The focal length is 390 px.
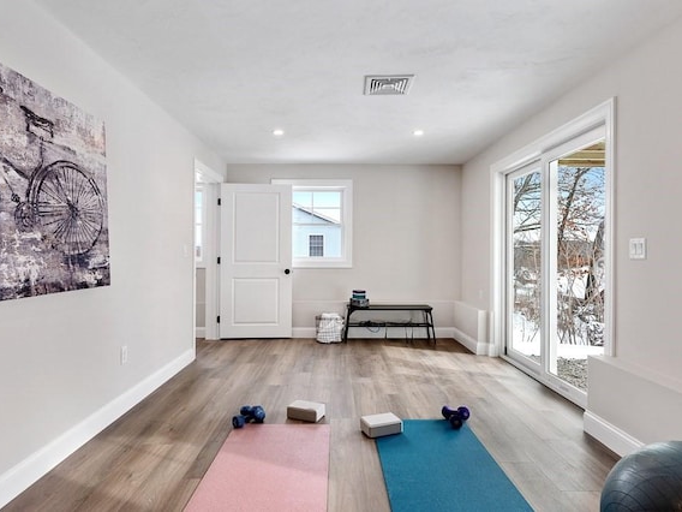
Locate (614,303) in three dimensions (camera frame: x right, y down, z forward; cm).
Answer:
(174, 30, 254)

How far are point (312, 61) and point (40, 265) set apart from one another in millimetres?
1965

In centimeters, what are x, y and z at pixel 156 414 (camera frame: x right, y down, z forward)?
(-132, 113, 278)

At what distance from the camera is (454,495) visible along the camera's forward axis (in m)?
1.86

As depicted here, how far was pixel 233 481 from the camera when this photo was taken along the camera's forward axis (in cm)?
195

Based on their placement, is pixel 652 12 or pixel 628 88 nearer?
pixel 652 12

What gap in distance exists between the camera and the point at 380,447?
2.32 meters

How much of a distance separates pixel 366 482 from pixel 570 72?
288 centimetres

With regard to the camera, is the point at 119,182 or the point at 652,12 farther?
the point at 119,182

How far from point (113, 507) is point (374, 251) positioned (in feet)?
14.1

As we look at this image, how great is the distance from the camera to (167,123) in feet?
11.6

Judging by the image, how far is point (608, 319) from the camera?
259 centimetres

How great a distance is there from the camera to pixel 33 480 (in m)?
1.91

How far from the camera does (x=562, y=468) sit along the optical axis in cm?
214

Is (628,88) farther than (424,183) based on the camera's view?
No

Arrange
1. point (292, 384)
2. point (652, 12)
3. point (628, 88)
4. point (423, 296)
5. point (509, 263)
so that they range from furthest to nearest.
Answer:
point (423, 296), point (509, 263), point (292, 384), point (628, 88), point (652, 12)

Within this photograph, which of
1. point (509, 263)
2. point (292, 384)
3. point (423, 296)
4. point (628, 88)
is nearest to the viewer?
point (628, 88)

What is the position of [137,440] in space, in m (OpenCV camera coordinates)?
(-1.25, 1.13, 2.38)

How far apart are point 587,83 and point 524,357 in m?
2.57

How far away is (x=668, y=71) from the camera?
7.05 feet

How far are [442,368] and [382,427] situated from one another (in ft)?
5.79

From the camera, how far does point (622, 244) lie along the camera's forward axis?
8.16ft

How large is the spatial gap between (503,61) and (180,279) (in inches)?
129
